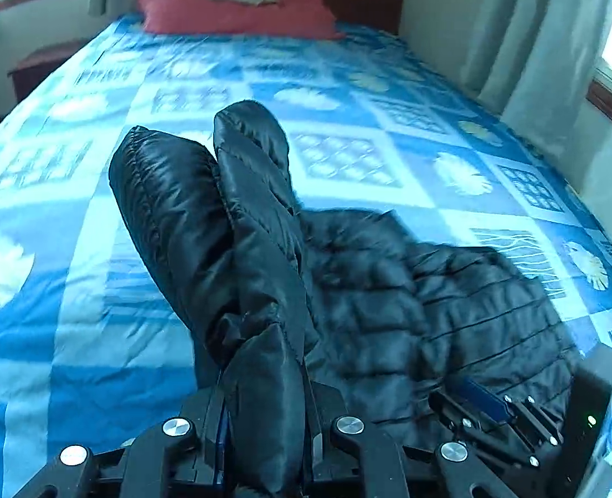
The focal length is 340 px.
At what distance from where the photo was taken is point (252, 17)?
110.3 cm

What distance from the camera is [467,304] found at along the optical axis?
1.091ft

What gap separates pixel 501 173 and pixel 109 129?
800mm

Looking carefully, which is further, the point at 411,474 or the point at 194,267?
the point at 194,267

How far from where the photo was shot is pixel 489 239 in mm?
485

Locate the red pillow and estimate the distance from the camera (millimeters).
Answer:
[233,14], 1079 millimeters

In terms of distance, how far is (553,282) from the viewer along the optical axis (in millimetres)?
454

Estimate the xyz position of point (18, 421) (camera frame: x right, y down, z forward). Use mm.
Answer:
(-232, 138, 173)

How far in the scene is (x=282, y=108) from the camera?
0.627 m

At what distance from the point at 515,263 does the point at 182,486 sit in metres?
0.547

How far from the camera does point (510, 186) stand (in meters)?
0.639

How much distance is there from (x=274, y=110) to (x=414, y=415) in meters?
0.566

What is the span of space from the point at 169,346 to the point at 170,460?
223 millimetres

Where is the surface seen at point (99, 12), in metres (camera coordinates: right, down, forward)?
(-0.930, -1.177, 1.105)

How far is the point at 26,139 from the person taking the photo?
439 mm

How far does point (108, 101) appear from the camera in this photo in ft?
1.861

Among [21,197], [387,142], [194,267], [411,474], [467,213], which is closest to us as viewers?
[411,474]

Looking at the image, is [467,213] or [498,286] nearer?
[498,286]
